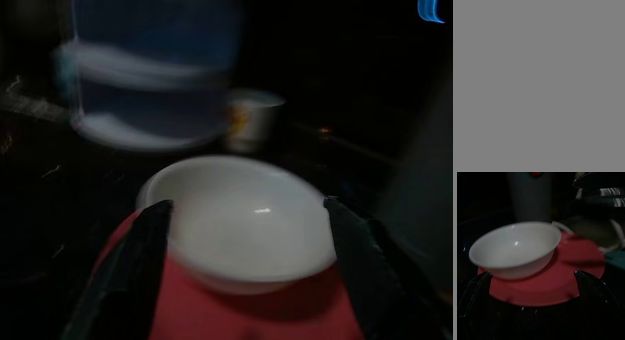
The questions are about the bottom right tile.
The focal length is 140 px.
Does the bowl at (515,249) measure wider than 58 millimetres across?
A. No B. Yes
B.
How far away does the bowl at (515,249) sit from the point where this was shot?
A. 279 millimetres B. 1194 millimetres C. 577 millimetres
A.
